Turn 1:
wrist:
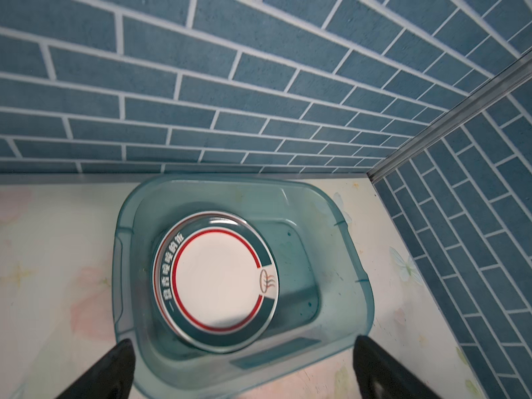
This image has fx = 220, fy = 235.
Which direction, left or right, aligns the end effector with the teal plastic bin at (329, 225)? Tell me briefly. Right for the teal plastic bin at (329, 225).
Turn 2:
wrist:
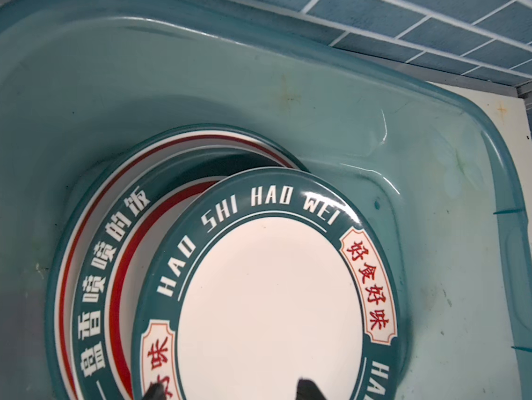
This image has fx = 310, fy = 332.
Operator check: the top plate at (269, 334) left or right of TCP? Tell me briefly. The top plate at (269, 334)? right.
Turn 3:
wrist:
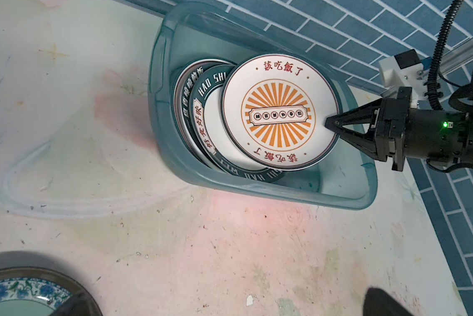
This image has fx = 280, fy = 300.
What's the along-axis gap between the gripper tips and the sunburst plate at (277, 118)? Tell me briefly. Estimated 0.299 meters.
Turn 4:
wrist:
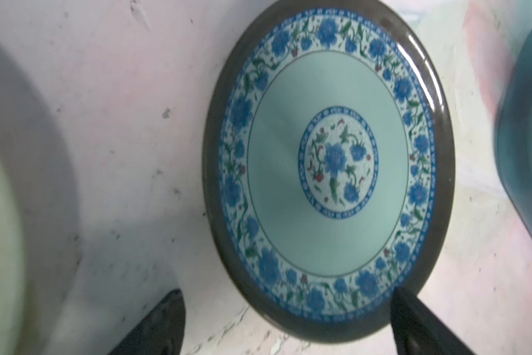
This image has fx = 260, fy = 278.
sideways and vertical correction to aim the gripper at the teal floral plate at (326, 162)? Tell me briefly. Jog 0.019 meters to the right and 0.022 meters up.
